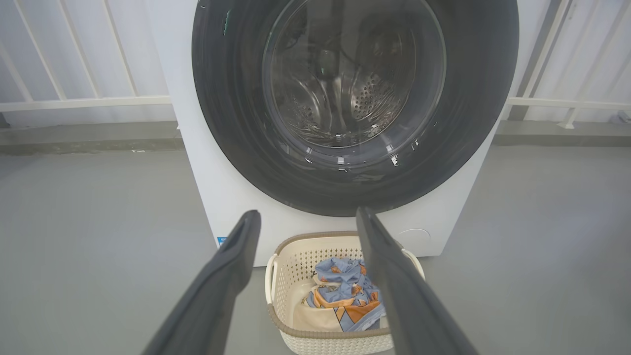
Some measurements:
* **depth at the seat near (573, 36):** Not found
* **depth to pixel (40, 202):** 803 mm
* **door pixel:** (473, 123)
